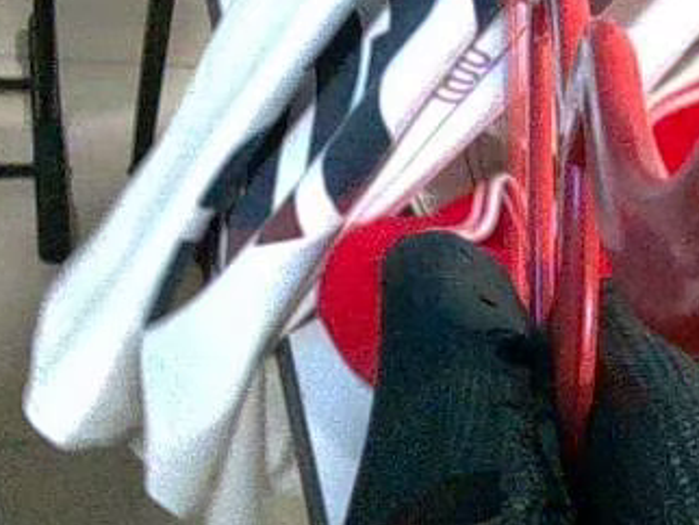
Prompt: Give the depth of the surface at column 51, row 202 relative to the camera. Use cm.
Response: 104.8

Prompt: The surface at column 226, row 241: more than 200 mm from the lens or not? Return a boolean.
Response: True

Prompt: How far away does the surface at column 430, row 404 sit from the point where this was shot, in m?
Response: 0.067

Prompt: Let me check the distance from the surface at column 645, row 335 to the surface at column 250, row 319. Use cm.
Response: 17.2

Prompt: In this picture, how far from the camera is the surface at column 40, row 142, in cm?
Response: 109.4

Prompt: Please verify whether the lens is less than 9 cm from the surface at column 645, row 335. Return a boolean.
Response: True

